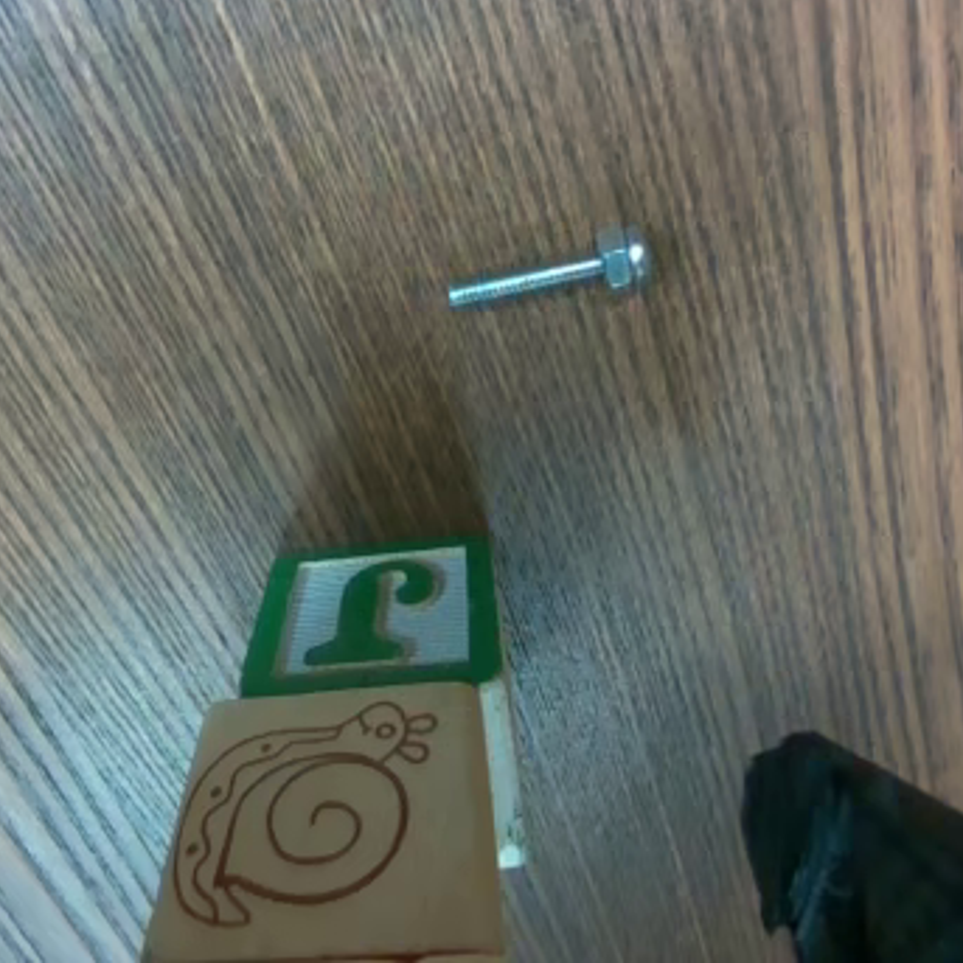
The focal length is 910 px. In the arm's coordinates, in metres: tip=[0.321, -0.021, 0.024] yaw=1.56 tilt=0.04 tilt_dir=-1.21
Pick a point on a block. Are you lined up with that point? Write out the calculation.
Block: at (332, 863)
Where the gripper would land: (364, 581)
Gap right in the image ≈ -0.001 m
Gap up in the image ≈ 0.007 m (measured parallel to the ground, though from here the point appears below the landing spot)
Image right, in the arm's axes = (cos(yaw), sin(yaw)) = (cos(1.56), sin(1.56)) = (0.011, 1.000)
Image up, in the arm's axes = (-sin(yaw), cos(yaw)) = (-1.000, 0.011)
Move = gap right × image right + gap up × image up = -0.001 × (0.011, 1.000) + 0.007 × (-1.000, 0.011) = (-0.007, -0.001) m
New position = tip + move = (0.321, -0.021) + (-0.007, -0.001) = (0.314, -0.022) m
Length of the move = √((-0.007)² + (-0.001)²) = 0.007 m
Lined up (within 0.02 m)? 0.007 < 0.02, so yes
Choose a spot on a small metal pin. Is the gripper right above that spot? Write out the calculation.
Small metal pin: at (619, 265)
Where the gripper would land: (364, 581)
Gap right in the image ≈ 0.027 m
Gap up in the image ≈ 0.047 m
Image right, in the arm's axes = (cos(yaw), sin(yaw)) = (cos(1.56), sin(1.56)) = (0.011, 1.000)
Image up, in the arm's axes = (-sin(yaw), cos(yaw)) = (-1.000, 0.011)
Move = gap right × image right + gap up × image up = 0.027 × (0.011, 1.000) + 0.047 × (-1.000, 0.011) = (-0.047, 0.028) m
New position = tip + move = (0.321, -0.021) + (-0.047, 0.028) = (0.274, 0.007) m
Length of the move = √((-0.047)² + 0.028²) = 0.055 m
Lined up (within 0.02 m)? 0.055 ≥ 0.02, so no
